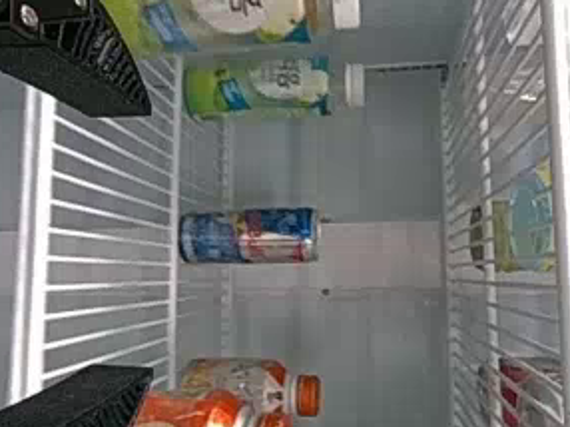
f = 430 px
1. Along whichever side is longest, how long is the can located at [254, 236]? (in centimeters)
13.0 centimeters
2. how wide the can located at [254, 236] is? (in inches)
1.9 inches
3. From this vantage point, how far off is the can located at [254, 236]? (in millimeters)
395 millimeters
